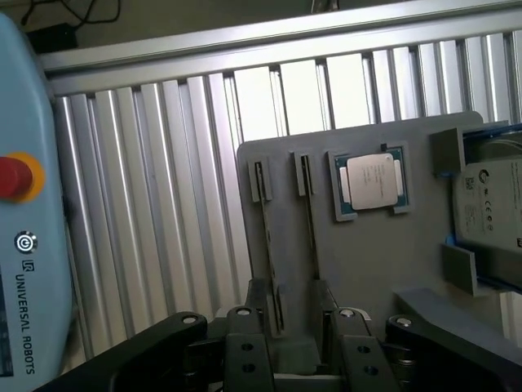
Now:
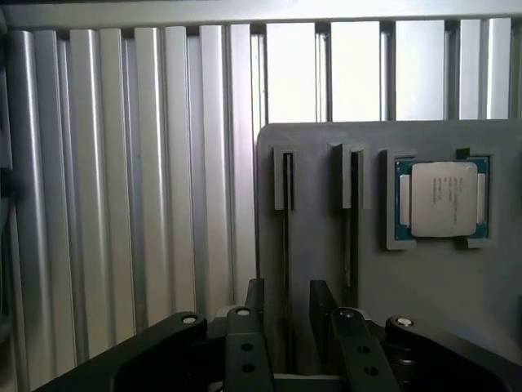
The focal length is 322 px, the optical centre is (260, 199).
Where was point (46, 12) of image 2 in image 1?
[78, 82]
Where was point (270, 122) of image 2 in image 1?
[245, 140]
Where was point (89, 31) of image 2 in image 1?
[109, 91]
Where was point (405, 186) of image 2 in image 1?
[344, 175]
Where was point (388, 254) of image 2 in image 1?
[339, 224]
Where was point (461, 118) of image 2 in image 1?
[382, 121]
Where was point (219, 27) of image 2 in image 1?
[201, 77]
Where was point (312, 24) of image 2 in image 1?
[267, 67]
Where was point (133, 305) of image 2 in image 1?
[161, 285]
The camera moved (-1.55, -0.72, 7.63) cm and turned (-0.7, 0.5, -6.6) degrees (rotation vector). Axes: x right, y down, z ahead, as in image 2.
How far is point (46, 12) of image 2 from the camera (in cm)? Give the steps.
In image 1: (78, 82)
Lens distortion: small
Without the rotation = (78, 82) rotated by (0.7, -0.5, 6.6) degrees = (88, 56)
Parallax in y = 56 - 12 = 44 px
Pixels from centre = 56 - 199 = -143 px
Depth = (focal length * move down - pixels from centre * move ahead) / parallax = (322 * (-0.72) - (-143) * 7.63) / 44 = (-231.84 - (-1091.09)) / 44 = 859.25 / 44 = 19.5 cm
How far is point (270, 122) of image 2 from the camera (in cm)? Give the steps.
In image 1: (245, 140)
Lens distortion: small
Without the rotation = (245, 140) rotated by (0.7, -0.5, 6.6) degrees = (249, 134)
Parallax in x = 249 - 270 = -21 px
Pixels from centre = 249 - 260 = -11 px
Depth = (focal length * move right - pixels from centre * move ahead) / parallax = (322 * (-1.55) - (-11) * 7.63) / (-21) = (-499.1 - (-83.93)) / (-21) = -415.17 / (-21) = 19.8 cm
